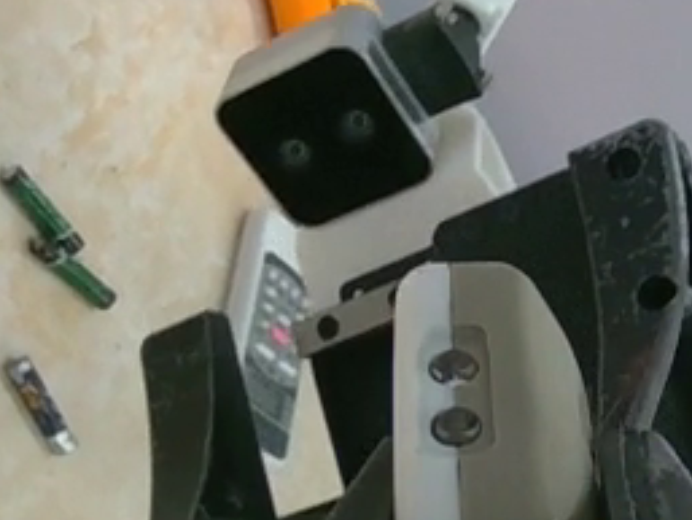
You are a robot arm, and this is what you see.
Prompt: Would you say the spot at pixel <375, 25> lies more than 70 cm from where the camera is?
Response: No.

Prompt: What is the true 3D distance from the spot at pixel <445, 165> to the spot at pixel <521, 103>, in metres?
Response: Best guess: 0.59 m.

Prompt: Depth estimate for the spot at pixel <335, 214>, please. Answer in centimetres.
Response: It's 30 cm away.

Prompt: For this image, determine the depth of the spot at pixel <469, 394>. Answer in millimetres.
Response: The camera is 119 mm from the spot at pixel <469, 394>.

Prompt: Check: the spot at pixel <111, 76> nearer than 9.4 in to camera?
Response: No.

